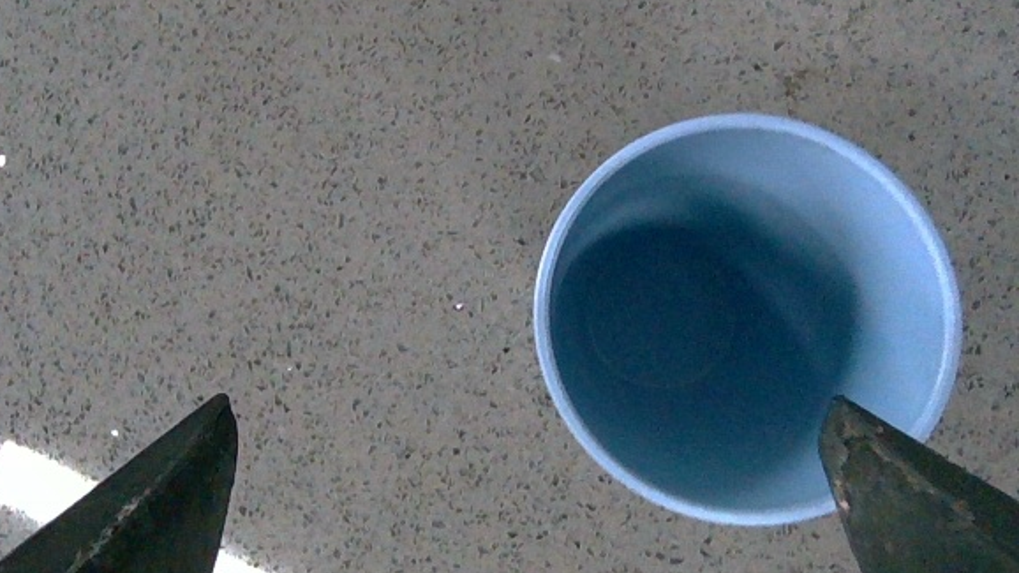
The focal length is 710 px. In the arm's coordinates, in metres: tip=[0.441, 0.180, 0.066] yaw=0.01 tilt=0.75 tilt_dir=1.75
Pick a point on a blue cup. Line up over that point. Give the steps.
Blue cup: at (743, 272)
Going straight down, the gripper lands at: (536, 424)
Error right in the picture ≈ 0.066 m
Error up in the picture ≈ 0.048 m
Picture right, in the arm's axes = (cos(yaw), sin(yaw)) = (cos(0.01), sin(0.01)) = (1.000, 0.010)
Picture up, in the arm's axes = (-sin(yaw), cos(yaw)) = (-0.010, 1.000)
Move = error right × picture right + error up × picture up = 0.066 × (1.000, 0.010) + 0.048 × (-0.010, 1.000) = (0.066, 0.049) m
Goal = tip + move = (0.441, 0.180) + (0.066, 0.049) = (0.507, 0.229) m
Length of the move = √(0.066² + 0.049²) = 0.082 m
Lined up before the move (within 0.02 m)? 0.082 ≥ 0.02, so no
